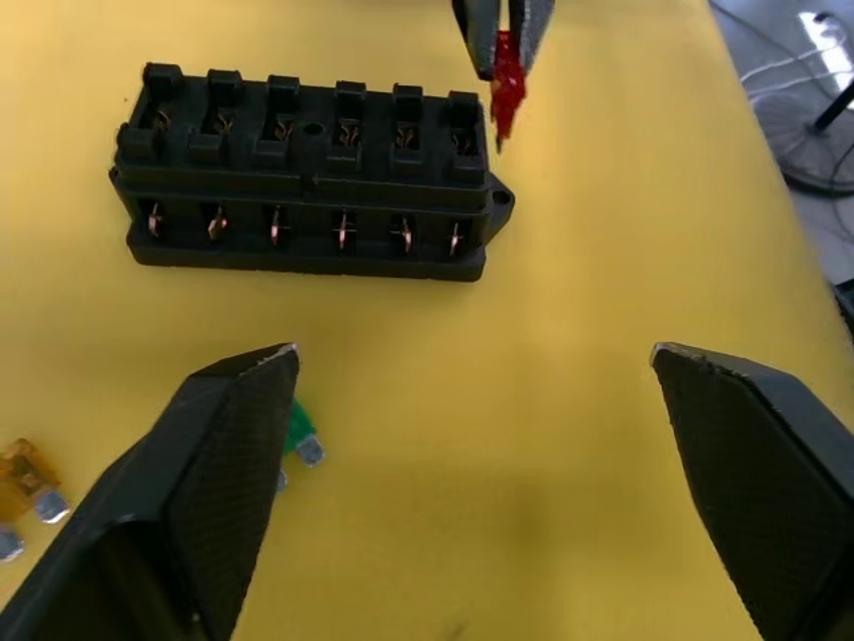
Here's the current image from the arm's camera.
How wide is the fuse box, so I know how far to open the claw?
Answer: 4.9cm
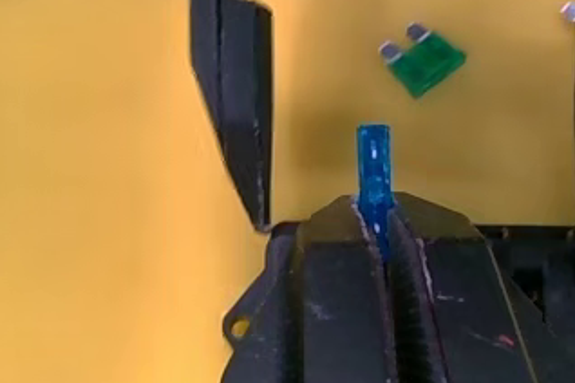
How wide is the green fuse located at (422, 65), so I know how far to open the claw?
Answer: 1.8cm
